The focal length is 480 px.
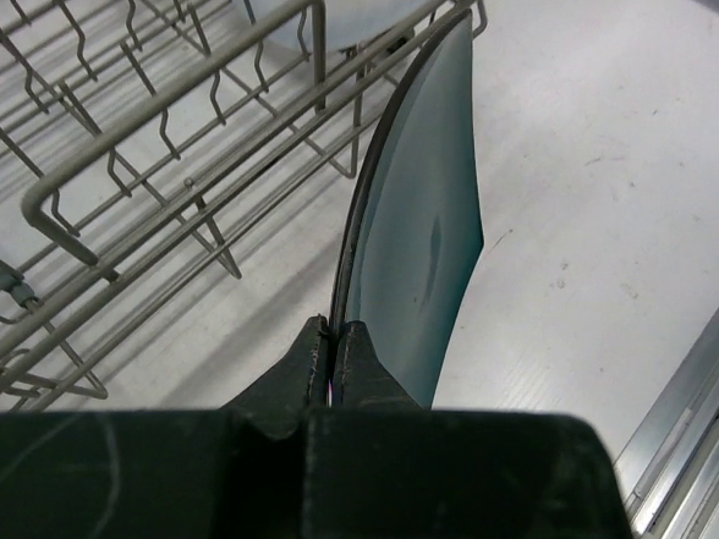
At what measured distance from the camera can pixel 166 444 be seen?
1.32 inches

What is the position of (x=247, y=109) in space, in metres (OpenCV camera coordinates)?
(-0.093, -0.133, 0.399)

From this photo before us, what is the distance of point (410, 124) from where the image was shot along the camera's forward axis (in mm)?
167

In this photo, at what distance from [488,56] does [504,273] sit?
213 mm

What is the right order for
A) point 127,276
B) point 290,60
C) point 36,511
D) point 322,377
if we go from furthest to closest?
point 290,60
point 127,276
point 322,377
point 36,511

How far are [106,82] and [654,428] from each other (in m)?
0.497

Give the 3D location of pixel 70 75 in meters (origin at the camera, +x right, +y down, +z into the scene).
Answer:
(-0.242, -0.163, 0.399)

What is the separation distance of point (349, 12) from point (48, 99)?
25.6 cm

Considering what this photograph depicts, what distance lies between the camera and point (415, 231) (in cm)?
19.2

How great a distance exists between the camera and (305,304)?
13.77 inches

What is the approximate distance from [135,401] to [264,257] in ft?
0.438

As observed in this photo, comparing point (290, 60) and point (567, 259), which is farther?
point (290, 60)

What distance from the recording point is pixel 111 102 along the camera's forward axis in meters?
0.397

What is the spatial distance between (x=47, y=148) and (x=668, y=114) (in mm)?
528

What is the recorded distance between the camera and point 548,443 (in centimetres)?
3.2

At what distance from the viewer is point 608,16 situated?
18.45 inches

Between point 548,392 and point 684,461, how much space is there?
10.0 cm

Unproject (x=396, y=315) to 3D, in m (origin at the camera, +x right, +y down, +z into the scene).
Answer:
(0.015, 0.018, 0.188)

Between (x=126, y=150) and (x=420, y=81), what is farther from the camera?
(x=126, y=150)

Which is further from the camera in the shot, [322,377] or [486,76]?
[486,76]

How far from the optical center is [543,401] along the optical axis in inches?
13.03

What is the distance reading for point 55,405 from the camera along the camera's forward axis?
31.5cm

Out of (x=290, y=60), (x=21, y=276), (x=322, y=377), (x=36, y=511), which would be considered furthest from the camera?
(x=290, y=60)
